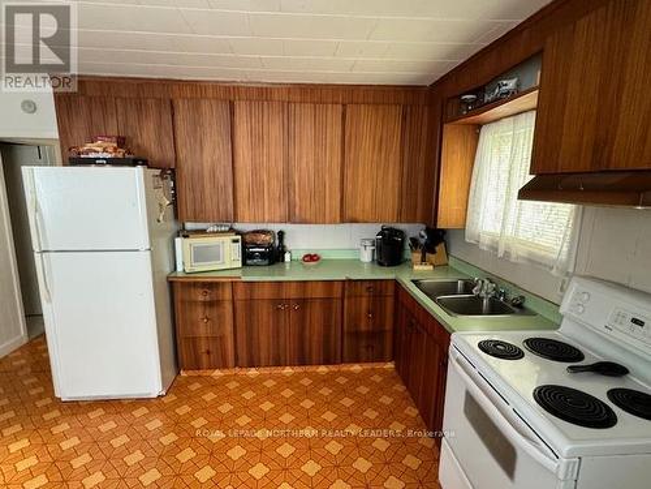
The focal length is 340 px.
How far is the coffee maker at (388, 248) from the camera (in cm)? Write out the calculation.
Opposite edges: (390, 225), (390, 266)
True span ≈ 36.6 cm
Apparent span = 266 - 225 = 41 px
Depth = focal length × true span / apparent span = 340 × 36.6 / 41 = 303.5 cm
